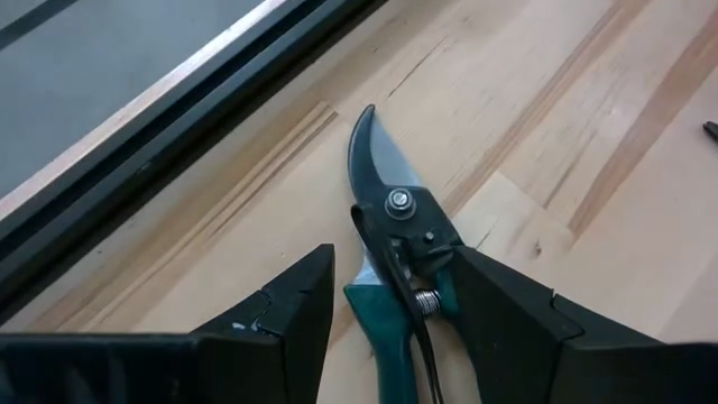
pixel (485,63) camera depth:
0.17 meters
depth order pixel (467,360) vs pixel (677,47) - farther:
pixel (677,47)
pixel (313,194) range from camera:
0.15 meters
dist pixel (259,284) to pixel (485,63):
0.14 meters
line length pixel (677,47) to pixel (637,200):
0.09 meters
